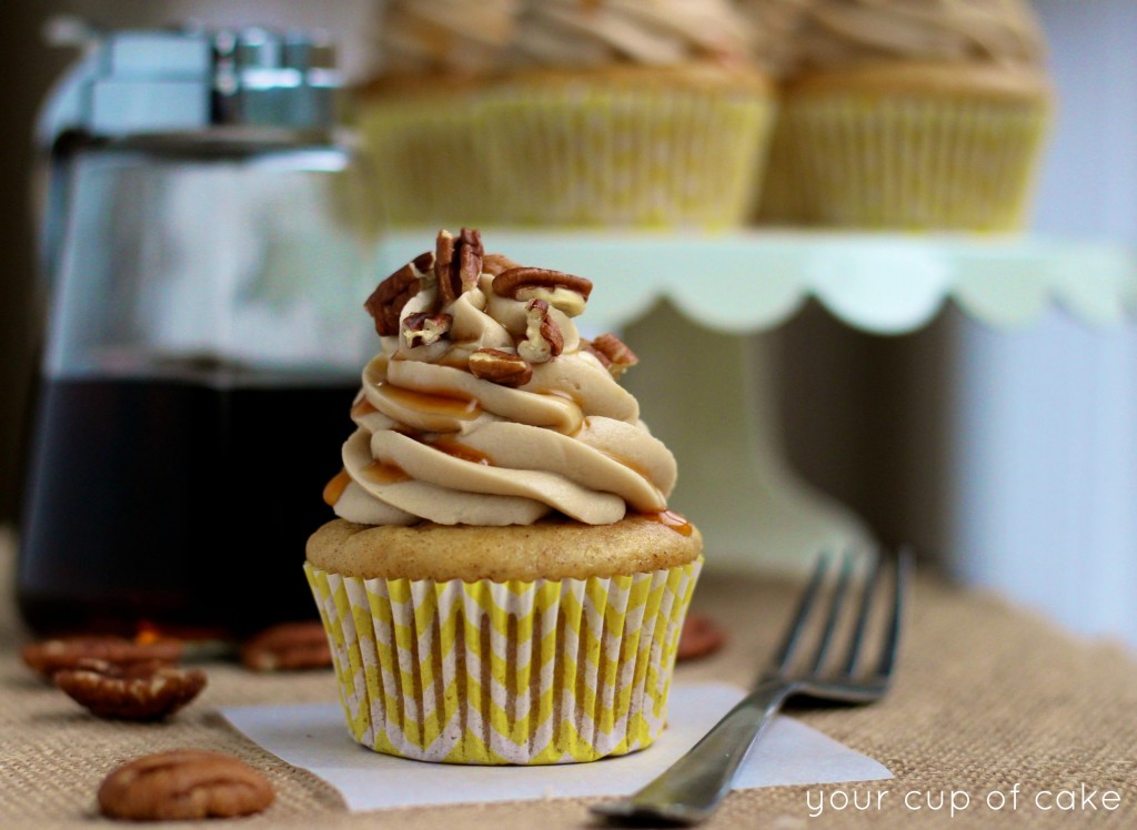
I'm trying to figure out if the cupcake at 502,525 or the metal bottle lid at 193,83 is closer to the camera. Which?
the cupcake
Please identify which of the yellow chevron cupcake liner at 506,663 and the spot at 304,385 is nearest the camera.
the yellow chevron cupcake liner at 506,663
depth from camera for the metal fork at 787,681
approx. 0.429 m
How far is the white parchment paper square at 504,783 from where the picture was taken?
approx. 0.378 m
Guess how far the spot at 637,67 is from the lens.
approx. 0.537 m
